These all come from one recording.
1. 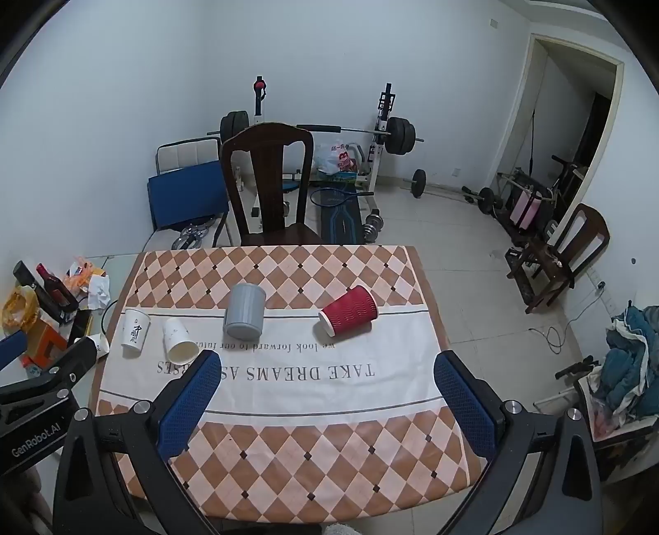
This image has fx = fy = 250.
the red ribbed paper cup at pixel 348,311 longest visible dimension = 0.116 m
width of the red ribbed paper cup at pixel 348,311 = 0.078 m
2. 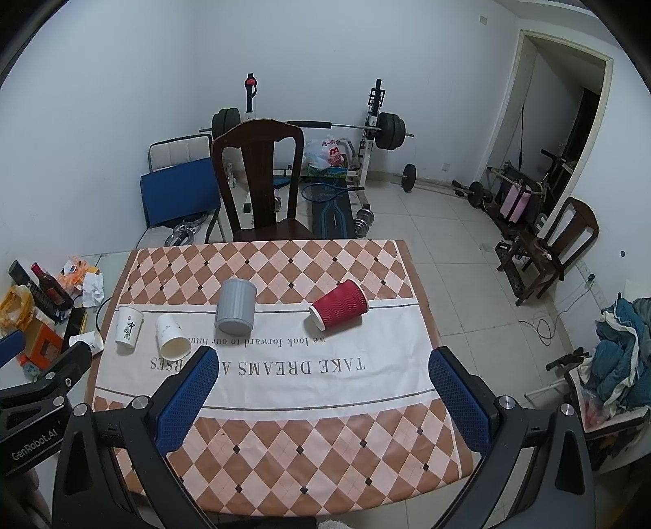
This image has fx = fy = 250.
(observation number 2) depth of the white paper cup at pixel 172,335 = 0.434 m
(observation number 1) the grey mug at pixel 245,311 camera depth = 0.490 m
